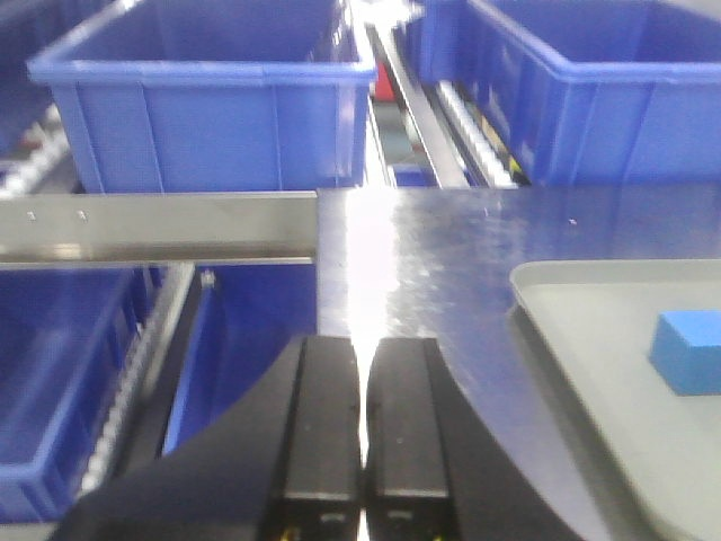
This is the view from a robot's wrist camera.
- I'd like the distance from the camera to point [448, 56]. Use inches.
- I'd estimate 40.8in.
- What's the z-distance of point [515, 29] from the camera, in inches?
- 28.6in.
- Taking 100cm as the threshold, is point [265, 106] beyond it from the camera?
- no
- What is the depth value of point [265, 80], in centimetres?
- I'd estimate 56.7cm.
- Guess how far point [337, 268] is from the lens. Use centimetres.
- 46.6cm.
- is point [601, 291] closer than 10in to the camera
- no
